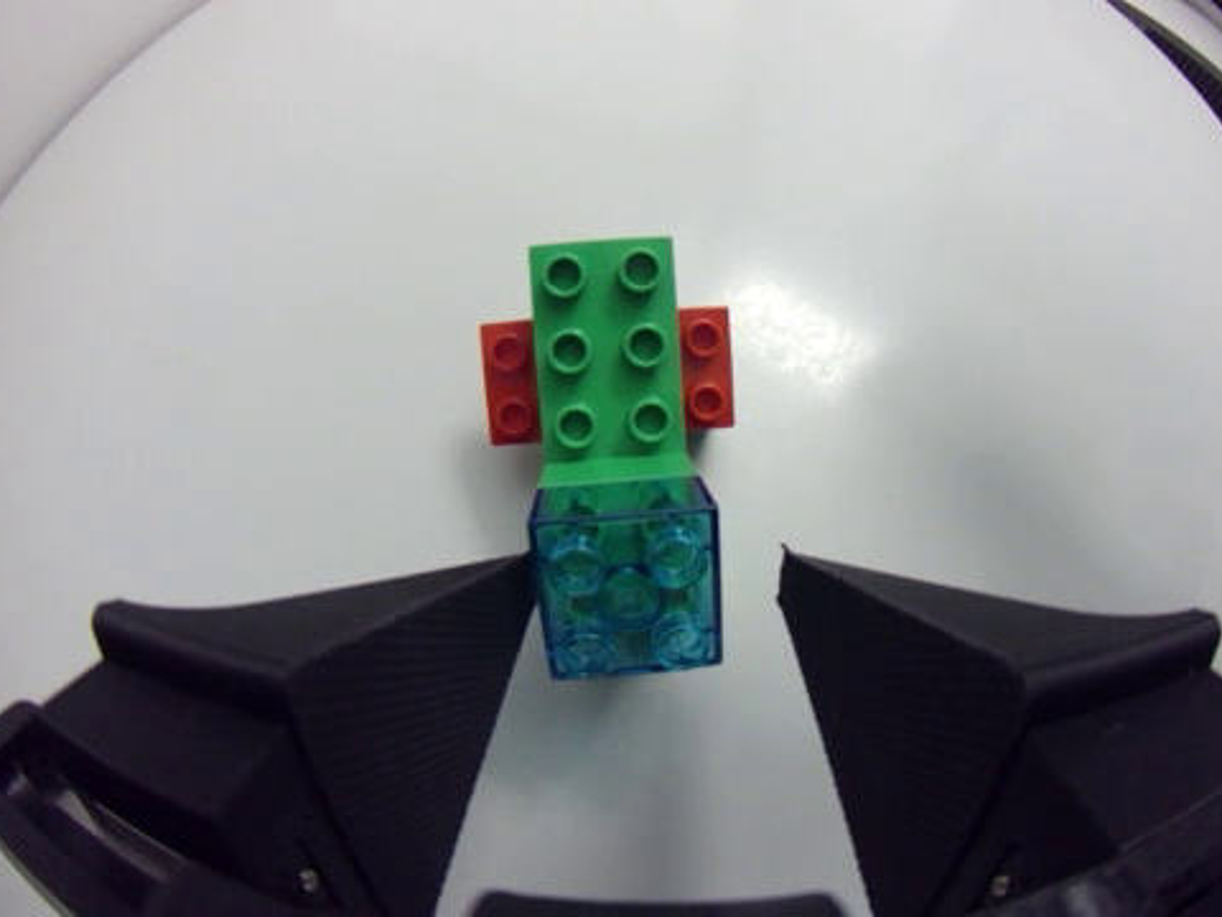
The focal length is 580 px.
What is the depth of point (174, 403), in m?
0.17
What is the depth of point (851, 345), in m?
0.19
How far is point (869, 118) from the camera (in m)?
0.23
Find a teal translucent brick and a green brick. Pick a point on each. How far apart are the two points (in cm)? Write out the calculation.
Teal translucent brick: pixel (625, 536), depth ≈ 9.7 cm
Green brick: pixel (604, 281), depth ≈ 11.7 cm
Difference in the image plane ≈ 4.8 cm
Depth difference = 11.7 - 9.7 = 2.0 cm
Total distance = sqrt(difference in the image plane^2 + depth difference^2) = sqrt(4.8^2 + 2.0^2) = 5.2 cm
